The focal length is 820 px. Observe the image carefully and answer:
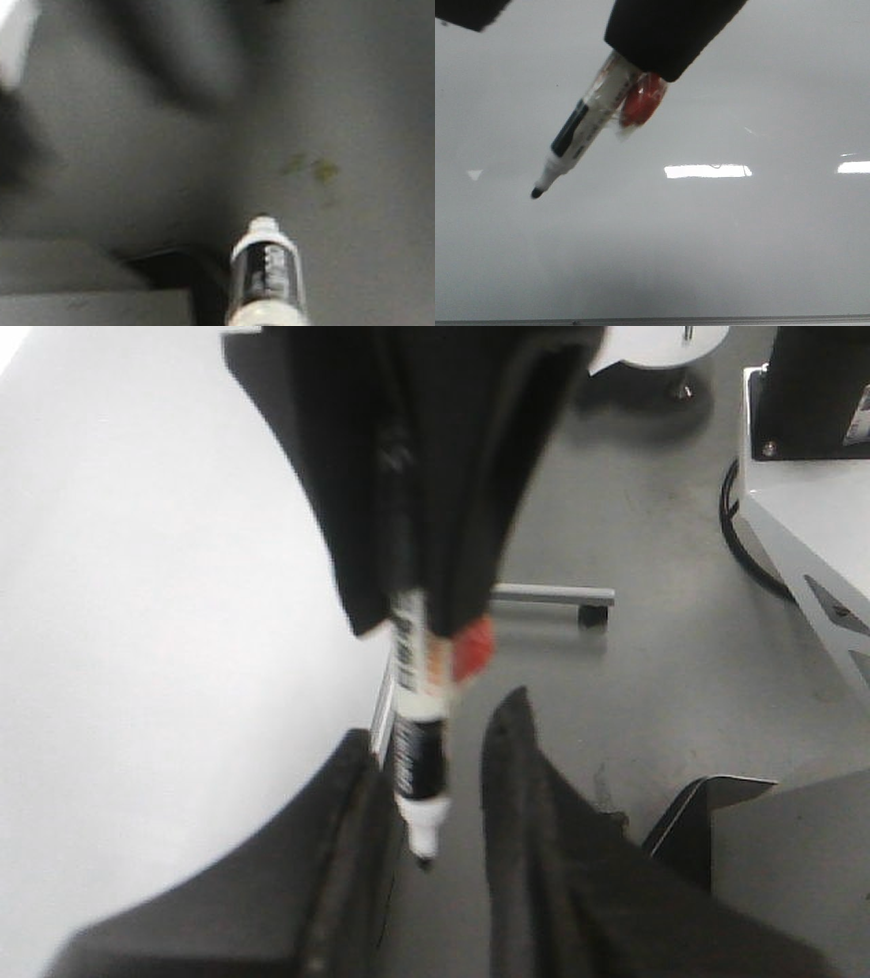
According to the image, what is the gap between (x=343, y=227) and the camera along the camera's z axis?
107.8cm

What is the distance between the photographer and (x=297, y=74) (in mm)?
1158

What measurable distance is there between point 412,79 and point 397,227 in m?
0.208

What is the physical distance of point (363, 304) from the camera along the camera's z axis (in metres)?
1.039

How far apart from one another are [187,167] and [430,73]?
35.7 cm

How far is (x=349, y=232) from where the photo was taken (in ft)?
3.520

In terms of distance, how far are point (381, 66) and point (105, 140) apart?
0.403 meters

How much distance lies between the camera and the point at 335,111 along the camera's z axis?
1.129 meters

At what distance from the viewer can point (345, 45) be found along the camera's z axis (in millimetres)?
1155

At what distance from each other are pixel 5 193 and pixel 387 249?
0.941 metres

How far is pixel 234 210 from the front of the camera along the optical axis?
112.2 cm

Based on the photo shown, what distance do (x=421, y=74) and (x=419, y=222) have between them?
20.7 centimetres

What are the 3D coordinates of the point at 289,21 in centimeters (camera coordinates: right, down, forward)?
(10.3, -20.1, 118.6)

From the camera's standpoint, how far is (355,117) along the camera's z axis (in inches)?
44.13

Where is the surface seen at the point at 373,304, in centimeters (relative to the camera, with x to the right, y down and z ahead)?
(19.9, 18.1, 103.6)

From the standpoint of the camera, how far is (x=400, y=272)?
104.1 centimetres

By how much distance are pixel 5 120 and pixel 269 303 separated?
0.056m

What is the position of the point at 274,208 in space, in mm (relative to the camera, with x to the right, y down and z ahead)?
(77, 62, 1108)
